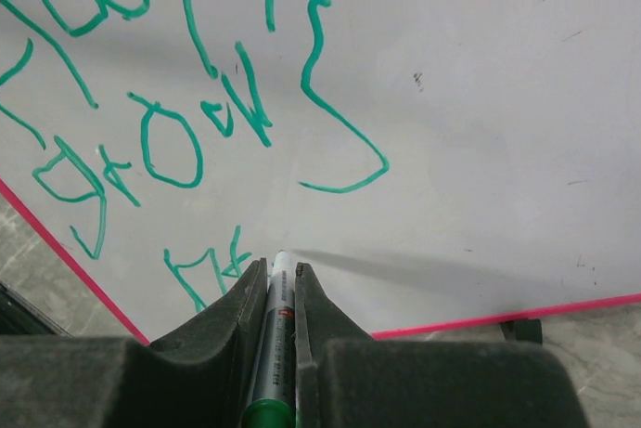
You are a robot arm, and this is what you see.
Operator: For the board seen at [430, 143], what's the left/right correction for the gripper, in millimetres? Roughly is fine.
Robot: 60 right
Operator: What is the current distance between the fingertips and the green marker cap, in millimetres? Roughly is fine. Leave out the unit.
Robot: 76
Operator: Robot, how far forward along the approach axis is the board from your fingertips, in millimetres? Roughly is fine. Leave out the unit.
Robot: 49
